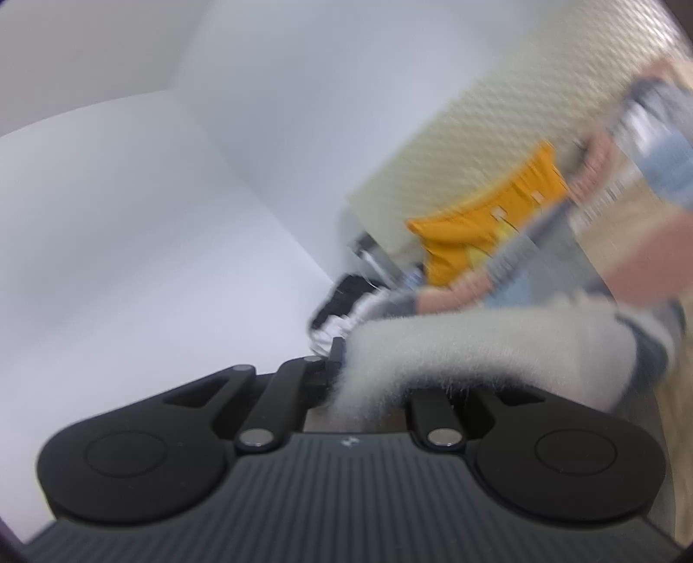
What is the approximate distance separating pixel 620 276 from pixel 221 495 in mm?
662

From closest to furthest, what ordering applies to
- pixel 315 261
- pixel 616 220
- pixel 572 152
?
pixel 616 220
pixel 572 152
pixel 315 261

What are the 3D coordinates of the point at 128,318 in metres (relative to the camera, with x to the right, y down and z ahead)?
(-0.844, 0.192, 0.981)

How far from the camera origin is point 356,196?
1490 mm

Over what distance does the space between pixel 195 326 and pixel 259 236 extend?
0.67m

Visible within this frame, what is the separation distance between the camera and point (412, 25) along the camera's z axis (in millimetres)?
1058

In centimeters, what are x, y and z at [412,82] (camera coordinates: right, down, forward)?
(26.1, -79.9, 119.2)

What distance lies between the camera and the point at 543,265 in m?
0.70

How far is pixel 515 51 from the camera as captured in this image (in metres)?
0.85

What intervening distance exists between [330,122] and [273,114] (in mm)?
353

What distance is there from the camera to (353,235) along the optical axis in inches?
67.13

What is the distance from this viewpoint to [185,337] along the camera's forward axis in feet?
3.72

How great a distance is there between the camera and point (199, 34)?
1354 millimetres

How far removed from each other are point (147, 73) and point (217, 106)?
0.51m

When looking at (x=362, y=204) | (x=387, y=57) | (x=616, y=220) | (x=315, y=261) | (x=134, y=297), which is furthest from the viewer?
(x=315, y=261)

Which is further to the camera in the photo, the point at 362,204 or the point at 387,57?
the point at 362,204

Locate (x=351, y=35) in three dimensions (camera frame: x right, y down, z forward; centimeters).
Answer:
(-0.4, -106.6, 118.0)

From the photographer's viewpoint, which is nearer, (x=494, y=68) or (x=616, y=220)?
(x=616, y=220)

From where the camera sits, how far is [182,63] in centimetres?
148.9

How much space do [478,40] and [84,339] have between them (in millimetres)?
1871

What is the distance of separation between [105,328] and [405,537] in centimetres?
125.8

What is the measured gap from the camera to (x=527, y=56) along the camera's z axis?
838 mm

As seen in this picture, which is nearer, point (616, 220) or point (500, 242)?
point (616, 220)
